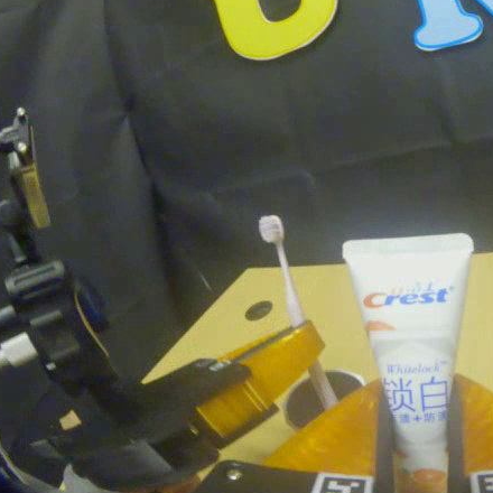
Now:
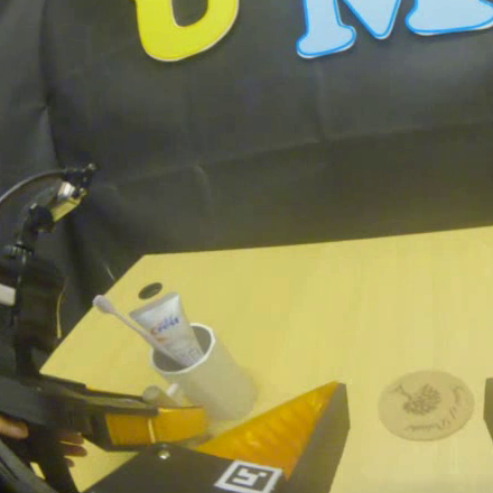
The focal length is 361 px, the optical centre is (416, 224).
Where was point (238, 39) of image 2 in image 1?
[341, 33]
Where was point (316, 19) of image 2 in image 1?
[433, 8]
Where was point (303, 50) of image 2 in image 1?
[422, 43]
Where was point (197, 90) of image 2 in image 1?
[301, 89]
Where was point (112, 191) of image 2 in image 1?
[208, 200]
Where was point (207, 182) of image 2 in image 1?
[320, 188]
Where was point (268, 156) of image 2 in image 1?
[390, 159]
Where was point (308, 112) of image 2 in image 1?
[435, 110]
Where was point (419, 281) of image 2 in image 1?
out of view
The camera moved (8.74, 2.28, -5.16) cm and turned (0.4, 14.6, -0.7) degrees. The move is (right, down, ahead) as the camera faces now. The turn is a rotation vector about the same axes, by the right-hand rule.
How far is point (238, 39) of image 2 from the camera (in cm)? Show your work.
Same point in image 1: (341, 33)
Lens distortion: too large to triangulate
Depth by eye: about 55.4 cm
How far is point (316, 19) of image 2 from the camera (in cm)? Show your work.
Same point in image 1: (433, 8)
Lens distortion: too large to triangulate
Depth by eye: about 53.3 cm
